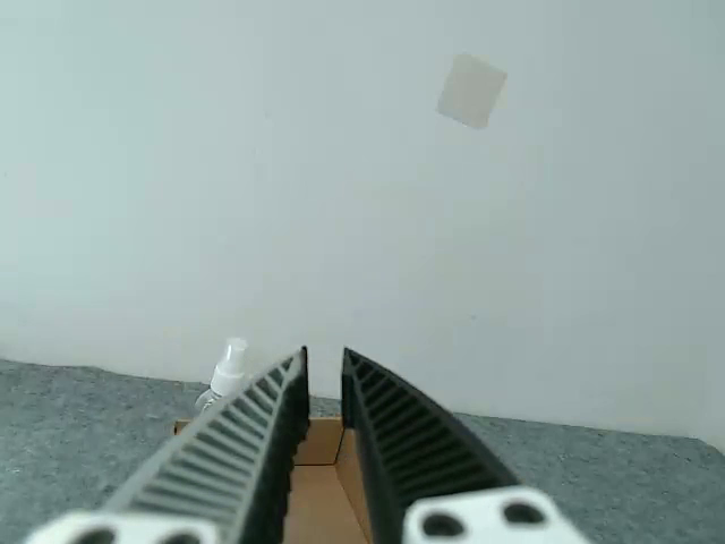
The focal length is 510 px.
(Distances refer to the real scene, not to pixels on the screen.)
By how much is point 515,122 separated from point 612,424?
47.3cm

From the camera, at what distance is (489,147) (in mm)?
544

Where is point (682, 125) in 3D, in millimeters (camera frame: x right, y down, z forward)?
(362, -168, 578)

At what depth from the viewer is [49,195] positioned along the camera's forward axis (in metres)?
0.477

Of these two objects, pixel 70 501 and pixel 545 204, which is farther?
pixel 545 204

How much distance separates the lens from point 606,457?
2.208ft

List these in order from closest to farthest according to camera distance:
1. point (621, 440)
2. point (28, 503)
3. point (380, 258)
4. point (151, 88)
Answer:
point (28, 503) < point (151, 88) < point (380, 258) < point (621, 440)

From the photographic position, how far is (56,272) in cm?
50.4

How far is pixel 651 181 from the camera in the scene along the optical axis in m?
0.599

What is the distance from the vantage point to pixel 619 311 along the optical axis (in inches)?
26.19

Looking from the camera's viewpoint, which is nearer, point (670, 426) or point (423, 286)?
point (423, 286)

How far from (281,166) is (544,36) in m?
0.292

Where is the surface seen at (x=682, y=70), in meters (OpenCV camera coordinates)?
(0.348, -0.221, 0.554)

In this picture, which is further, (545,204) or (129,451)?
(545,204)

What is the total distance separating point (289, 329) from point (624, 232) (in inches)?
16.44

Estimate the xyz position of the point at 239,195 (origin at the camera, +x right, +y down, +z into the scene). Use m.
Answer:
(-0.122, -0.079, 0.510)

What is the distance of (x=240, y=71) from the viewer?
1.532ft

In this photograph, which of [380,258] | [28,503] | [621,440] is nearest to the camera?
[28,503]

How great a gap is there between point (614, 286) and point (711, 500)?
30.3cm

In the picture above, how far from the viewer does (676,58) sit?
1.796ft

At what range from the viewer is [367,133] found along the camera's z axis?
0.511 meters

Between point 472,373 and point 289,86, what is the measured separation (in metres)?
0.409

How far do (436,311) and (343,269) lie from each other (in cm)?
12.9
